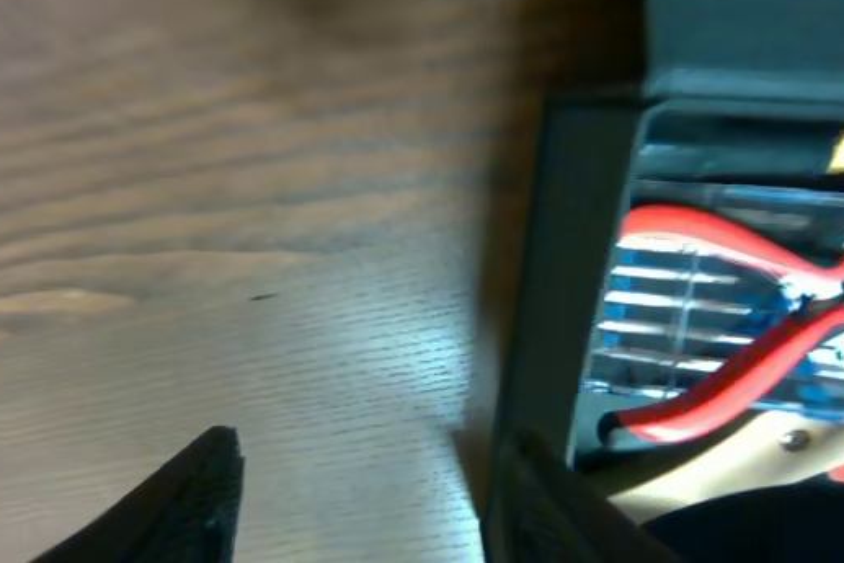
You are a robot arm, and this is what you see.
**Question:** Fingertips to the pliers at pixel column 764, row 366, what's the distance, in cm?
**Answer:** 13.8

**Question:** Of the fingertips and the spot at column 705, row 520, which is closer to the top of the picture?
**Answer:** the fingertips

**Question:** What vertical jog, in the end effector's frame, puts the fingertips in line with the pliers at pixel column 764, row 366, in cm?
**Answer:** 2.5 down

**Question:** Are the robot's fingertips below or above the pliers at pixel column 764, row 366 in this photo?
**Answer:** below

